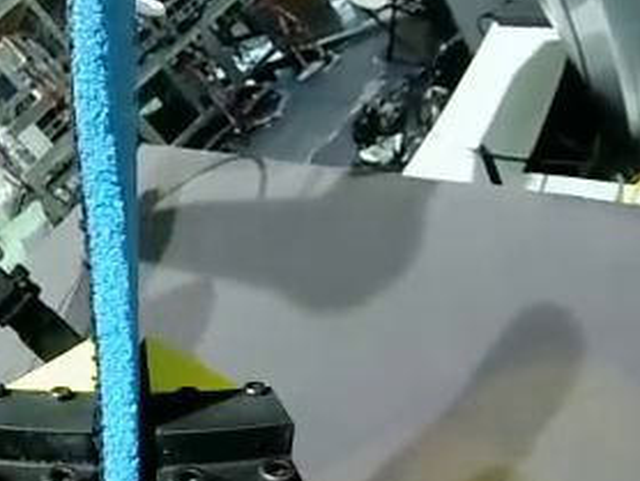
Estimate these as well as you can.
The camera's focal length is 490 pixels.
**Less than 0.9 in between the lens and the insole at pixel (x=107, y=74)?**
No

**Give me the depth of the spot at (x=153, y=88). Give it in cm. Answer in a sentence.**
The spot at (x=153, y=88) has a depth from the camera of 238.1 cm.

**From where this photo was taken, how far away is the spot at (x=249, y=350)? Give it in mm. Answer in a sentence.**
The camera sees the spot at (x=249, y=350) at a depth of 376 mm.

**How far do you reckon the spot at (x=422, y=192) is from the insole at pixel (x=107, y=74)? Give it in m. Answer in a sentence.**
The distance from the spot at (x=422, y=192) to the insole at pixel (x=107, y=74) is 0.363 m.

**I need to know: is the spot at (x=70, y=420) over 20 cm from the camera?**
No

